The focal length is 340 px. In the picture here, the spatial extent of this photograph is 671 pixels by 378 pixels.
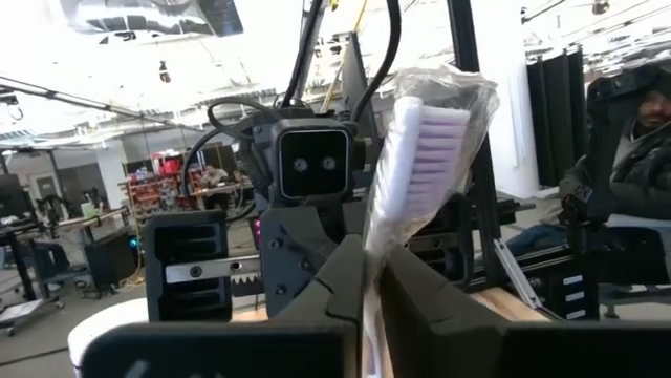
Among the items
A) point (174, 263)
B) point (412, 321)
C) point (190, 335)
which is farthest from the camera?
point (174, 263)

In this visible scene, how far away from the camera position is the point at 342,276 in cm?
7.7

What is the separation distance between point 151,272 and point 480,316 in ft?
0.544

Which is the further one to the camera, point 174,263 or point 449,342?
point 174,263

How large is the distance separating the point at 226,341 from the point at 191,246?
15.6cm

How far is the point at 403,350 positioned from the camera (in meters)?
0.077

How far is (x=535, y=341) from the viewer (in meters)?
0.035

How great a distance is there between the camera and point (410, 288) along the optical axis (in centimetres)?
7.3

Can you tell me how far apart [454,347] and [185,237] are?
0.518 ft

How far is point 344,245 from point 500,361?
63 mm

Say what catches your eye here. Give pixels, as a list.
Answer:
- pink-and-white toothbrush [420, 158]

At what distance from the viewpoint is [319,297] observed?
0.067 metres

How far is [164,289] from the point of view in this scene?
172 millimetres

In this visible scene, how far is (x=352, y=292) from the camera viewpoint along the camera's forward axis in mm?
70

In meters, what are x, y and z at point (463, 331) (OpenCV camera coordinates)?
(0.019, 0.021, 0.050)

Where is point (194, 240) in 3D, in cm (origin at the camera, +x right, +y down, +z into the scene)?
(-7.5, 2.6, 17.7)

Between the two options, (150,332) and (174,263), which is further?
(174,263)

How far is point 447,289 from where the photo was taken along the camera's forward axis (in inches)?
2.80
